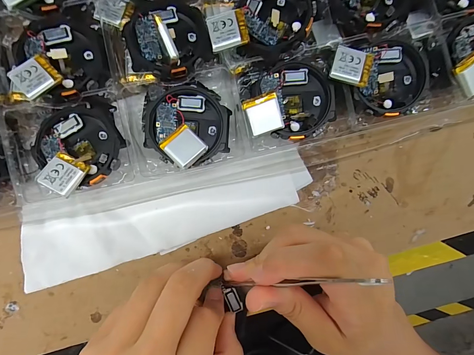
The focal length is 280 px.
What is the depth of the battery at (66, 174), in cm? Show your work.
Edge pixels: (74, 158), (50, 190)
Physical size ~ 2.4 cm
Size in the image = sqrt((74 - 50)**2 + (190 - 158)**2) = 40 px
Depth = focal length * physical size / size in the image = 280 * 2.4 / 40 = 16.8 cm
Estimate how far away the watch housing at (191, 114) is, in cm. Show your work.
Edge pixels: (142, 114), (232, 114)
Physical size ~ 5.7 cm
Size in the image = 232 - 142 = 90 px
Depth = focal length * physical size / size in the image = 280 * 5.7 / 90 = 17.7 cm
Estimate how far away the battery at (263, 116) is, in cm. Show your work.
Edge pixels: (258, 96), (270, 132)
Physical size ~ 2.4 cm
Size in the image = sqrt((270 - 258)**2 + (132 - 96)**2) = 38 px
Depth = focal length * physical size / size in the image = 280 * 2.4 / 38 = 17.7 cm
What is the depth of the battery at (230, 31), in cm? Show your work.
Edge pixels: (208, 34), (246, 25)
Physical size ~ 2.3 cm
Size in the image = sqrt((246 - 208)**2 + (34 - 25)**2) = 39 px
Depth = focal length * physical size / size in the image = 280 * 2.3 / 39 = 16.5 cm
